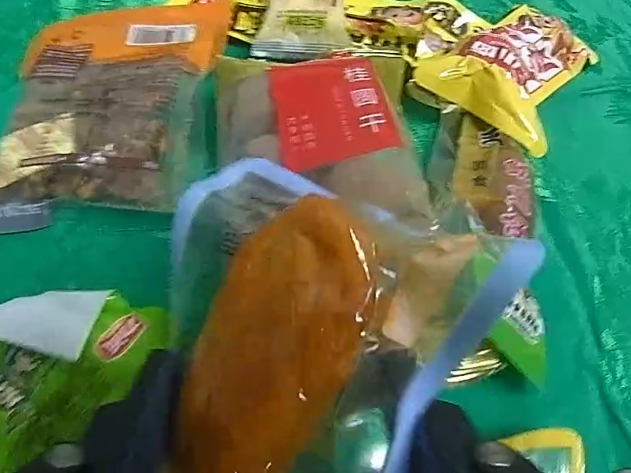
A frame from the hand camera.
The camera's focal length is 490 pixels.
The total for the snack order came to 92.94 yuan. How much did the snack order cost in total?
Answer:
92.94 yuan
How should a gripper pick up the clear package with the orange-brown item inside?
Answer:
Grip it gently around the filled middle, since the loose plastic edges could slip or fold.
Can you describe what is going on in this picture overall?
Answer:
Several packaged goods, mostly in plastic bags and shiny wrappers, are spread over a green surface. In the foreground is a clear package with blue-tinted edges holding a long orange-brown item. Dark, blurry shapes, probably parts of the gripper, show along the bottom edge.
The red square label at [317, 120] — how wide is it in reality?
Answer:
approximately 3.5 cm
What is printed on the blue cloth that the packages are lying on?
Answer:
The surface is green, not blue.
